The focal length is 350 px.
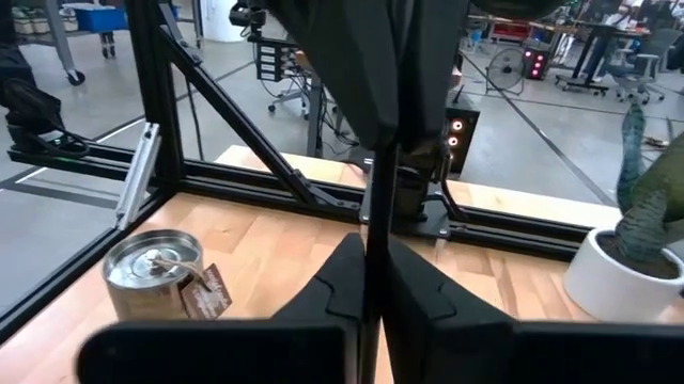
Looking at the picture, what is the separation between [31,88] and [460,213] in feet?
2.17

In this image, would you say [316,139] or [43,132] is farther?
[316,139]

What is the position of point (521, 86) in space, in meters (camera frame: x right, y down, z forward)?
(2.627, -1.497, 5.013)

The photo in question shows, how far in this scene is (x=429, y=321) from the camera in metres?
0.06

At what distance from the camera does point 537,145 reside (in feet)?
10.68

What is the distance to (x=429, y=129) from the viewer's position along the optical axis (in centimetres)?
7.4

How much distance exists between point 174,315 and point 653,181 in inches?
17.72

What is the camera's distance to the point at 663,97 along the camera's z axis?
177.60 inches

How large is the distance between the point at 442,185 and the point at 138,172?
41.7 cm

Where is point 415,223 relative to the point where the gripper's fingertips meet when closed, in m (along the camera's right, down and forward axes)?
(0.095, 0.029, 0.379)

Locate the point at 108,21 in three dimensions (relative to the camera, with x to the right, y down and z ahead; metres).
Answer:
(-2.359, -1.711, 3.496)

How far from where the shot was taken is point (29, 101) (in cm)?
51.3

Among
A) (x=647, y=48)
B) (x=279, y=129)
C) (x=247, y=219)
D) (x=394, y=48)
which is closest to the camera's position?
(x=394, y=48)

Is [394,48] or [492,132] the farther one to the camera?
[492,132]

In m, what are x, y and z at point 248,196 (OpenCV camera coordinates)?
(-0.138, 0.011, 0.522)

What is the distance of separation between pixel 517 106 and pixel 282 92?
292.7 cm

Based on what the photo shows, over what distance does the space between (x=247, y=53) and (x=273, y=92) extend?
5.252ft

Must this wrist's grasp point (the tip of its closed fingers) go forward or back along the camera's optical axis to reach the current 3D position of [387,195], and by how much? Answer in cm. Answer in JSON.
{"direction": "back", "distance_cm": 2.0}

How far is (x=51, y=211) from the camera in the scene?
1725mm

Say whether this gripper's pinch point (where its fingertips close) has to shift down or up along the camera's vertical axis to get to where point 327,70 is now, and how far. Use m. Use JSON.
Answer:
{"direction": "up", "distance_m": 0.048}

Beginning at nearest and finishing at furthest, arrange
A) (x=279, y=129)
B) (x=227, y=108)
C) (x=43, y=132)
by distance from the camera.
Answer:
(x=227, y=108) < (x=43, y=132) < (x=279, y=129)

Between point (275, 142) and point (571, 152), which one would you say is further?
point (571, 152)

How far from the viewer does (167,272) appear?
0.925ft

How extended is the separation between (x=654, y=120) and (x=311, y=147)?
14.369ft

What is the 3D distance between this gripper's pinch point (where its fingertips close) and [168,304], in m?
0.24

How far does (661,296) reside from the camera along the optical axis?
1.175 ft

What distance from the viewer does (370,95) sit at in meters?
0.08
